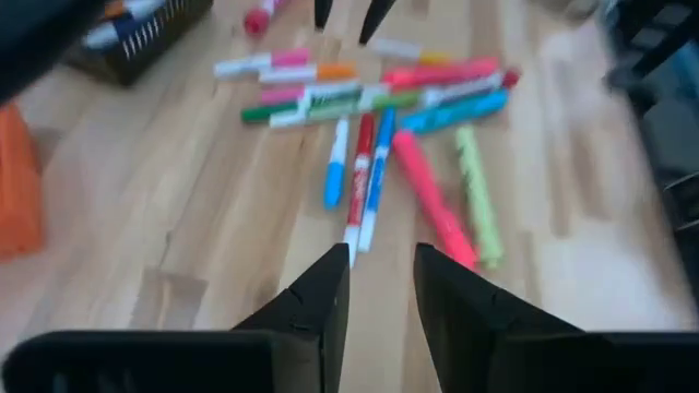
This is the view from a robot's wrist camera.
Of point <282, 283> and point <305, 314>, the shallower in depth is point <305, 314>.
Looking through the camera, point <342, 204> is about 0.266 m away.
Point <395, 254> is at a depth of 0.255 m.
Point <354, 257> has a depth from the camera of 0.245 m.
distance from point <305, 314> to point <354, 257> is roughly 0.183 m
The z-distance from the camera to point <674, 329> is 0.264 m.
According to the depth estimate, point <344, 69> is 0.322 m from the camera.
